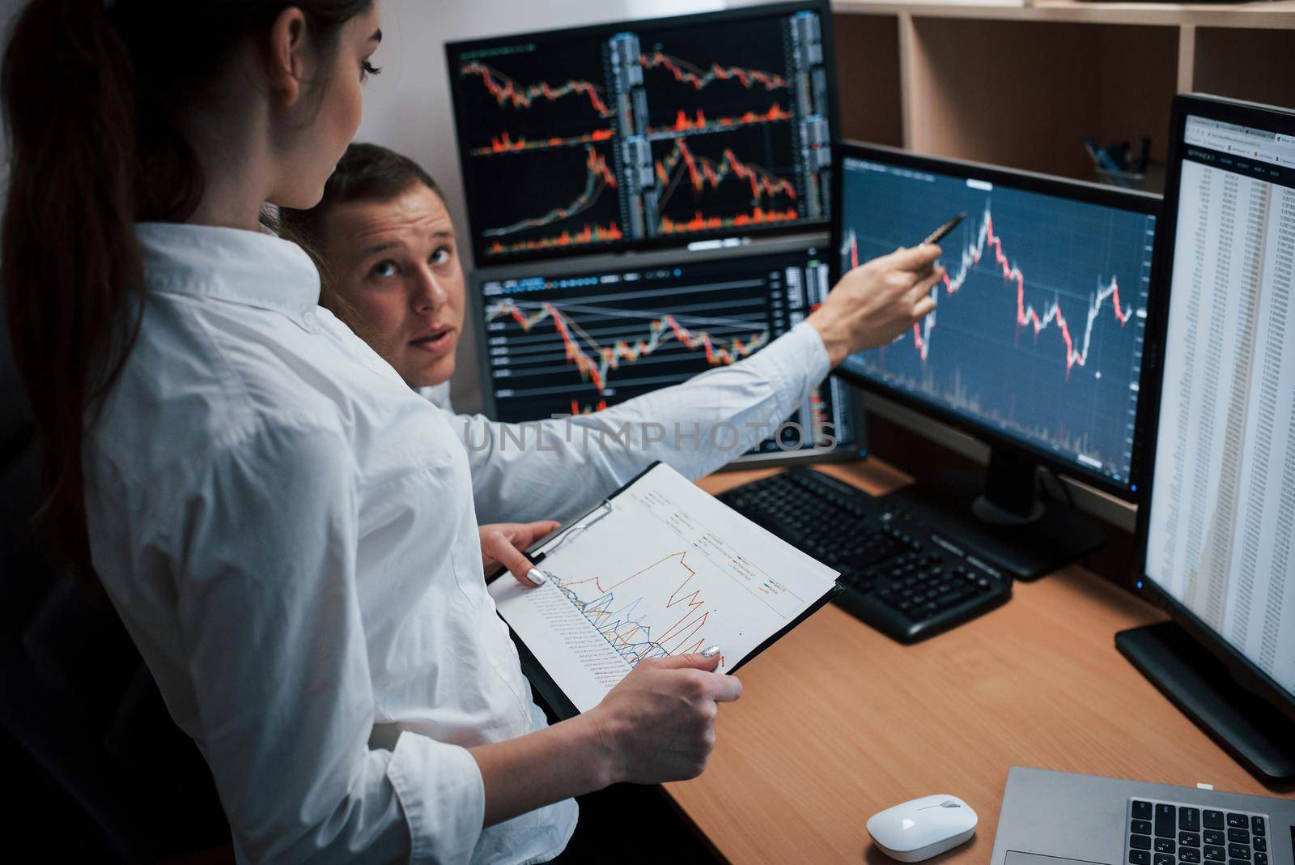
<question>From this vantage point, how far off is the printed chart paper? No need to be exact.</question>
<answer>about 1.5 m</answer>
<question>Which is the far one, the black keyboard at x=874, y=551 or the clipboard?</question>
<answer>the black keyboard</answer>
<question>What's the camera depth reading for the large monitor with candlestick chart at x=1012, y=333? No need to be exact.</question>
<answer>about 1.7 m</answer>
<question>Of the monitor stand at x=1004, y=518 and the spot at x=398, y=82, which lies nearer to the camera?</question>
<answer>the monitor stand at x=1004, y=518</answer>
<question>Note to self: check how much farther the spot at x=951, y=341 is from the camera than the spot at x=617, y=589. No need to be exact.</question>
<answer>about 0.3 m</answer>
<question>I want to know how far the clipboard at x=543, y=675 is from the large monitor with candlestick chart at x=1012, y=333. No need to be exact.</question>
<answer>about 0.6 m</answer>
